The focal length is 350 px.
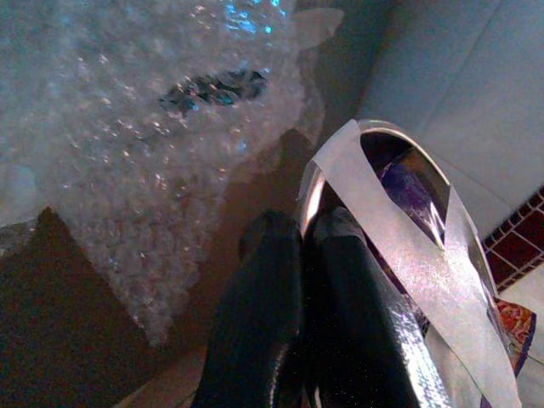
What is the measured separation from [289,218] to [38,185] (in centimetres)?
13.4

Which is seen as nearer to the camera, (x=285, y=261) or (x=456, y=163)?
(x=285, y=261)

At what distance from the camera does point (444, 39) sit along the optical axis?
0.41 metres

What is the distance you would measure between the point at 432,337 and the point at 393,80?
1.423 feet

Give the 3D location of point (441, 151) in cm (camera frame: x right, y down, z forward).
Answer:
(23.4, -6.7, 47.3)

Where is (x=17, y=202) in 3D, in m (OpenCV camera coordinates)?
(-0.122, 0.001, 0.165)

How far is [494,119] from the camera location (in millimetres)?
411

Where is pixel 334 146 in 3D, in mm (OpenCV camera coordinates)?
(20, -17, 111)

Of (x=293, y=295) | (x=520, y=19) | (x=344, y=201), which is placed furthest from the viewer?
(x=520, y=19)

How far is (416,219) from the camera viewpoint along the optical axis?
13.8 centimetres

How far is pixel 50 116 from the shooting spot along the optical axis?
0.14 m

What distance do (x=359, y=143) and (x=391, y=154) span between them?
41mm

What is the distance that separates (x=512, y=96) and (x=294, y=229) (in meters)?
0.42

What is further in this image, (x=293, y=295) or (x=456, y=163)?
(x=456, y=163)

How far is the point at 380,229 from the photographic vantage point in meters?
0.11

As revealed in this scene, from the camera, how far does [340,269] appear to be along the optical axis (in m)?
0.07

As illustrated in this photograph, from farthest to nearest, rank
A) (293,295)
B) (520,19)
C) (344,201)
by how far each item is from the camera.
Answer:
(520,19) → (344,201) → (293,295)

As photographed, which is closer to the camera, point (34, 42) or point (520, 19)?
point (34, 42)

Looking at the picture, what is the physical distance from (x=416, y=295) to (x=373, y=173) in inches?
1.70

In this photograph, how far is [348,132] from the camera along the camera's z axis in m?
0.12

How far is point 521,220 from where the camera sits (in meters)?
0.43

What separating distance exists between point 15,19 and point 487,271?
231 millimetres

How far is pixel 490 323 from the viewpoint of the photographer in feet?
0.48
